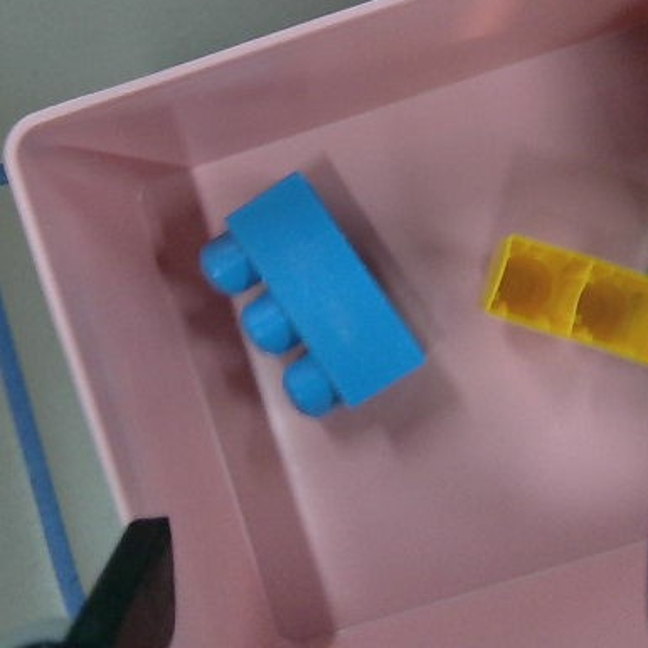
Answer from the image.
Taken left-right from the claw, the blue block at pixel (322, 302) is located 2.7 centimetres to the left.
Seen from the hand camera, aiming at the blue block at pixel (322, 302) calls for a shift up.
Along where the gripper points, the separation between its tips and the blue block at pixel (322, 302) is 16.0 centimetres.
